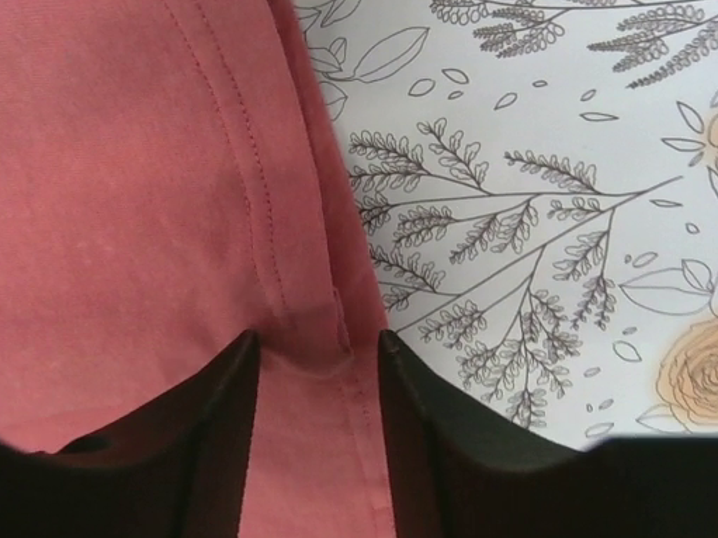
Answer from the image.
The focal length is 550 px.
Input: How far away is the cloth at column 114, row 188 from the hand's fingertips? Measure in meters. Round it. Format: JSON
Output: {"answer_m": 0.07}
